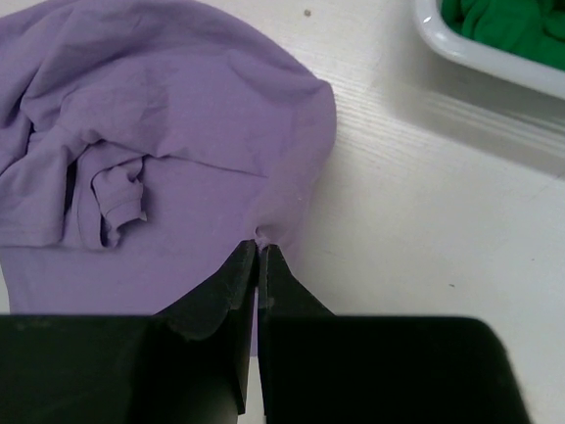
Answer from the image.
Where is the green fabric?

The green fabric is in a white container.

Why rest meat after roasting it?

Resting lets the juices settle so that less runs out when the meat is cut.

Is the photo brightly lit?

No, the lighting is fairly dim, and the dark gripper shows little detail.

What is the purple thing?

A piece of fabric, possibly a garment

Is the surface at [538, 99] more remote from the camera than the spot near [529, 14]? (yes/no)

yes

